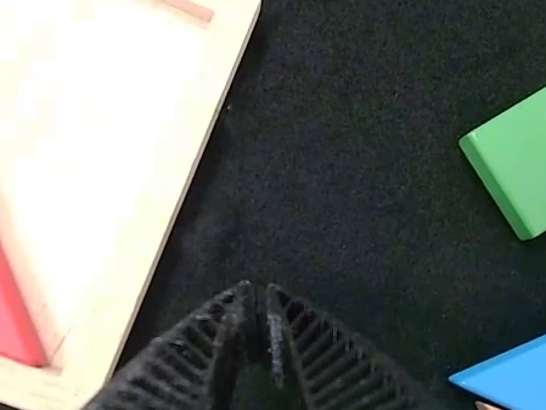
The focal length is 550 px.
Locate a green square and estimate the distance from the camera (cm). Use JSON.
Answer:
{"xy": [540, 159], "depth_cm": 15.9}

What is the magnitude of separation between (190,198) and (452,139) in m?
0.081

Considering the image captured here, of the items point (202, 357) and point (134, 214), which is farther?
point (134, 214)

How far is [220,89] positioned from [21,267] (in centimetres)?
7.0

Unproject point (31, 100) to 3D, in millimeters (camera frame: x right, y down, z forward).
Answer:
(-64, -28, 153)

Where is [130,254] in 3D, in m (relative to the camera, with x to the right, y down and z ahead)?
(-0.037, 0.013, 0.144)

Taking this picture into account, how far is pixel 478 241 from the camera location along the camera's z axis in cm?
16.2

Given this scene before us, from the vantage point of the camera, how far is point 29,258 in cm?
14.6

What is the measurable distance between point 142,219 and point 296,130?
5.0cm

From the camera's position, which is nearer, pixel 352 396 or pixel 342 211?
pixel 352 396

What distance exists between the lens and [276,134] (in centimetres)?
16.1

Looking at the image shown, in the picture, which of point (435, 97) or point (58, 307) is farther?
point (435, 97)

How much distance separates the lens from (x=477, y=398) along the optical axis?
0.153m

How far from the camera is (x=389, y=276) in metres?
0.157

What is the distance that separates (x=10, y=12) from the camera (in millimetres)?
157

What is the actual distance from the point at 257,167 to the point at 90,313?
0.059 m

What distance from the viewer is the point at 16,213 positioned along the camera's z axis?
5.80 inches

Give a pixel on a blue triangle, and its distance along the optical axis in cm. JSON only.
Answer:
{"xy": [533, 370], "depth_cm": 14.9}

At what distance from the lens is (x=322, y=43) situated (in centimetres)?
16.8
